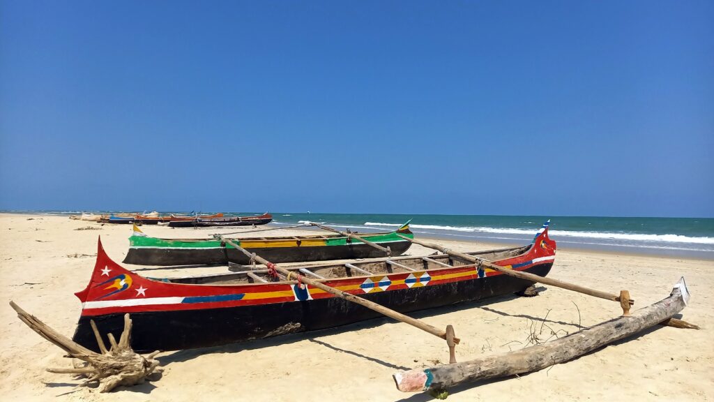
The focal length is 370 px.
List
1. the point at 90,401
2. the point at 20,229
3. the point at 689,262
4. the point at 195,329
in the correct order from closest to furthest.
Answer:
the point at 90,401
the point at 195,329
the point at 689,262
the point at 20,229

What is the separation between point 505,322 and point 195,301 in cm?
538

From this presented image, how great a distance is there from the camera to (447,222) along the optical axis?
56250 mm

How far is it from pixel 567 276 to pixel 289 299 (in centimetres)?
935

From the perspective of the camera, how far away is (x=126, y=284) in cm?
439

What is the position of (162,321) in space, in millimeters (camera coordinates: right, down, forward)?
(-2413, 1494, 4562)

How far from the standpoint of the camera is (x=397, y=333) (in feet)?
20.2

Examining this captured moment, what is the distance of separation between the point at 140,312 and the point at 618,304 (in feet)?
29.8

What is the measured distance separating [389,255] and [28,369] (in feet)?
26.0

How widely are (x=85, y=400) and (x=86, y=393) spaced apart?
0.15 meters

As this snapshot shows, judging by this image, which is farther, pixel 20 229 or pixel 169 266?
pixel 20 229

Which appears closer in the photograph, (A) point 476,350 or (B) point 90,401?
(B) point 90,401

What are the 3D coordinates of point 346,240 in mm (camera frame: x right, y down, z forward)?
(-371, 1445, 13469)

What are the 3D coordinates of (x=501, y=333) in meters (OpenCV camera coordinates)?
(2.46, 2.25, 6.25)

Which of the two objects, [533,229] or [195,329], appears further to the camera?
[533,229]

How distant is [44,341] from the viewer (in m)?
5.34

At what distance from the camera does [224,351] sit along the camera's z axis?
17.0ft

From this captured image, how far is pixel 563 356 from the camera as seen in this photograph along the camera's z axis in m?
4.89

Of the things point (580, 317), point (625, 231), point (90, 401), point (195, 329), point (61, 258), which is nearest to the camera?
point (90, 401)

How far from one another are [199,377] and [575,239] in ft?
90.1

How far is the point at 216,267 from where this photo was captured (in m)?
11.7

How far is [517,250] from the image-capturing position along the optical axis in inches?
423

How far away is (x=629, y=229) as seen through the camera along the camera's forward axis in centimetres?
3781
